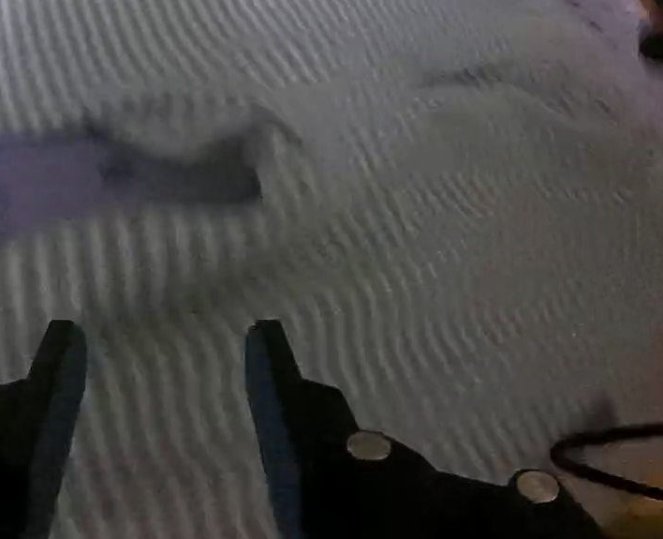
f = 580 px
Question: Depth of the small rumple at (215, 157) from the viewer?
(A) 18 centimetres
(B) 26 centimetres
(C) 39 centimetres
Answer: (A)

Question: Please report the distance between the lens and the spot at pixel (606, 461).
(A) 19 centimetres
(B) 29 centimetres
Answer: (A)

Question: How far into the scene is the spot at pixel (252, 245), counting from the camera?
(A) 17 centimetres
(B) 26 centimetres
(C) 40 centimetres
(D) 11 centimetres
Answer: (A)

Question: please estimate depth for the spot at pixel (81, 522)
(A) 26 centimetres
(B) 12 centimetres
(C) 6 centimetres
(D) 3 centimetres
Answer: (B)

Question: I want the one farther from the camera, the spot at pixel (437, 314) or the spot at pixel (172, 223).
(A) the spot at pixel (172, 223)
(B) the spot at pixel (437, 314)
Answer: (B)

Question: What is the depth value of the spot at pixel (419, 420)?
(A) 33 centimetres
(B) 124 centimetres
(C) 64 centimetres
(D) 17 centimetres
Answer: (D)

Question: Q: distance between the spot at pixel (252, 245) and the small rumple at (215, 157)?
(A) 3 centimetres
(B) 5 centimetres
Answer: (A)

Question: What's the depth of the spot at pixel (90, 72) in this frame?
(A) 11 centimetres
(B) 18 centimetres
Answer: (B)

